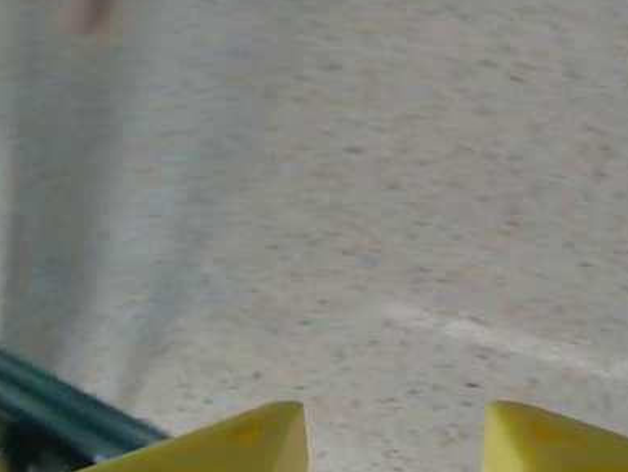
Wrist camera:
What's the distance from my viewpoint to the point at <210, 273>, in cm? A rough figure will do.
Roughly 35 centimetres.

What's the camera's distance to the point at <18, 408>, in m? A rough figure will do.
Roughly 0.52 metres.

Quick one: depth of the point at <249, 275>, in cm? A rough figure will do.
Roughly 33 centimetres.

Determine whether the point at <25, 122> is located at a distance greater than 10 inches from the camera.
Yes.

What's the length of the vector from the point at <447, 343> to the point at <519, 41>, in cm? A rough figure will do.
Roughly 13 centimetres.

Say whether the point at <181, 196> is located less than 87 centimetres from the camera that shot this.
Yes.

